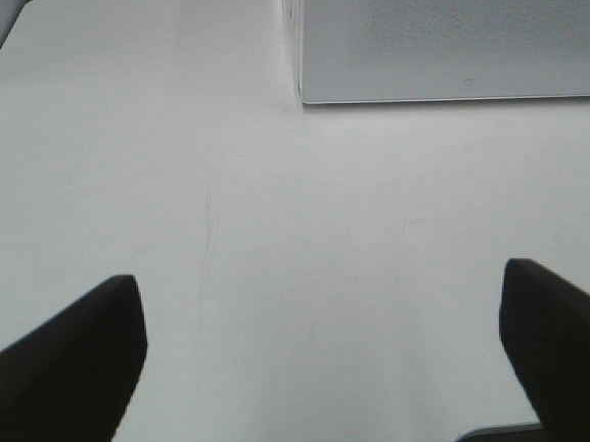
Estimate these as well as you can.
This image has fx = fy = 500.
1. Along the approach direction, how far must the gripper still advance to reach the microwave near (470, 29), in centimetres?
Roughly 40 centimetres ahead of the tips.
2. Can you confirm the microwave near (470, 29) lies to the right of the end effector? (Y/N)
Y
